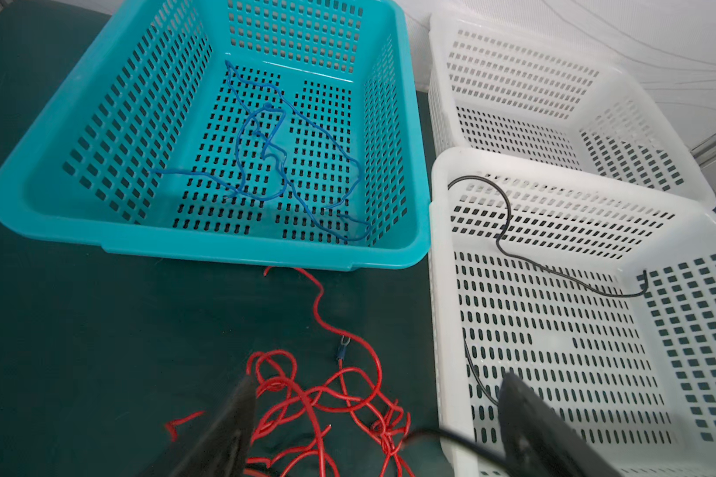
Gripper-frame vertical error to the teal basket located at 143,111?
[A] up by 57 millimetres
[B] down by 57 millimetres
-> [A]
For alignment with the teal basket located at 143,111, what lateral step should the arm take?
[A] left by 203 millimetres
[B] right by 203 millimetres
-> [A]
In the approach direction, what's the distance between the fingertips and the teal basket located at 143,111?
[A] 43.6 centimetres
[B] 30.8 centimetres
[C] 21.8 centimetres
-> [C]
